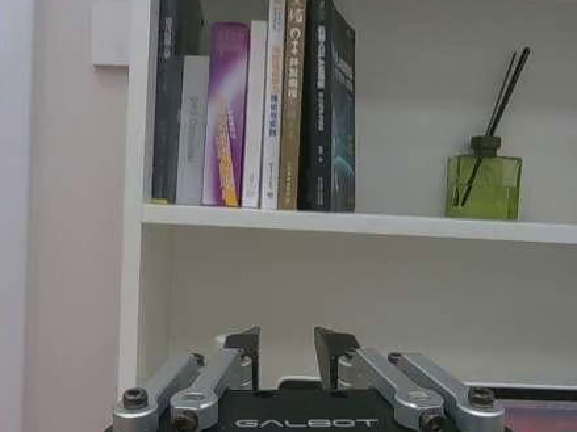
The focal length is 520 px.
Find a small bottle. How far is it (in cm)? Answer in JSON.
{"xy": [485, 193], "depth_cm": 72.8}
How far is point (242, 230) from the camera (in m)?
0.75
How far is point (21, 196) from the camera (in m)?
0.74
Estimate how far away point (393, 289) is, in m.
0.77
